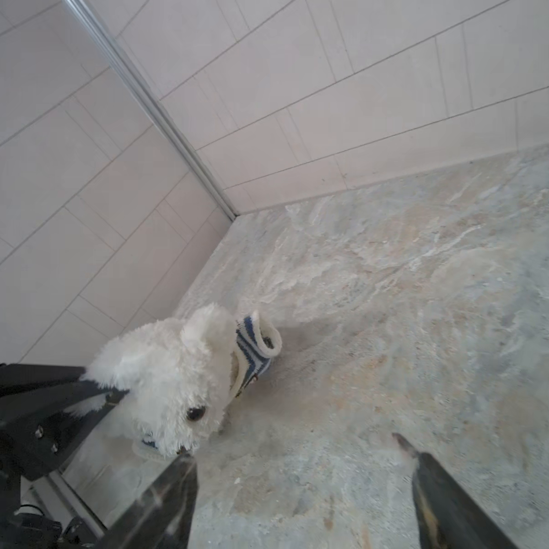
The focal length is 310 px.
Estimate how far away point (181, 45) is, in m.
0.65
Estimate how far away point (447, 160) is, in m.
0.59
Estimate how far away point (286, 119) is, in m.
0.67
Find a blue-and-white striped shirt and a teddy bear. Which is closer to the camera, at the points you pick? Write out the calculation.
Blue-and-white striped shirt: pixel (252, 348), depth ≈ 36.0 cm
Teddy bear: pixel (169, 370), depth ≈ 22.3 cm
Compare the depths: 22.3 < 36.0
Answer: teddy bear
